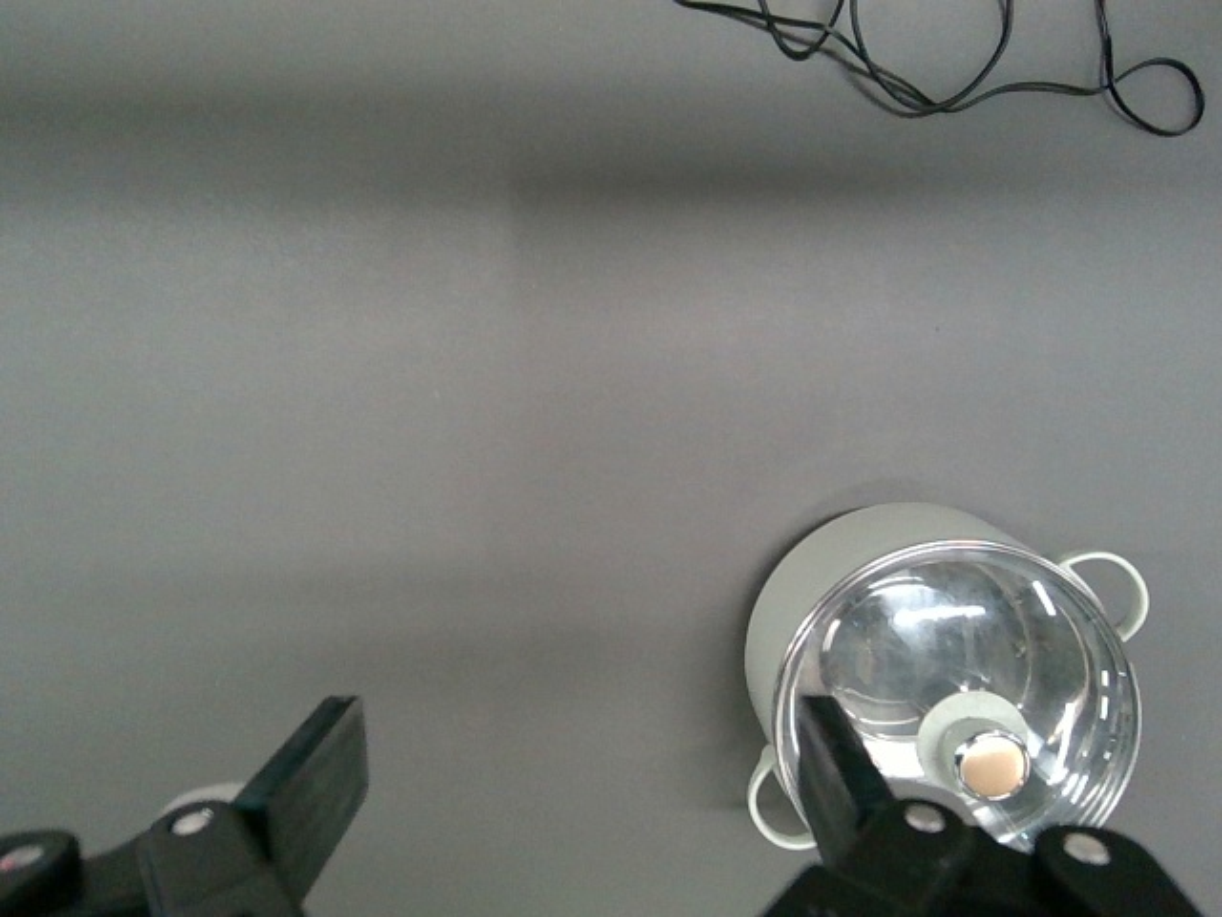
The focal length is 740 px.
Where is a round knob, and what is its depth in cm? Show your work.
Position in the image: (990, 763)
Endpoints: (955, 766), (1030, 766)
Size in pixels = 1030 - 955 = 75 px
Actual size ≈ 4.2 cm
Distance from the camera = focal length × actual size / size in pixels = 740 × 4.2 / 75 = 41.4 cm
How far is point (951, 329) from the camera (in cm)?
58.4
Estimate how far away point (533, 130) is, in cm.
57.1
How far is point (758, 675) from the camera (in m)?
0.546
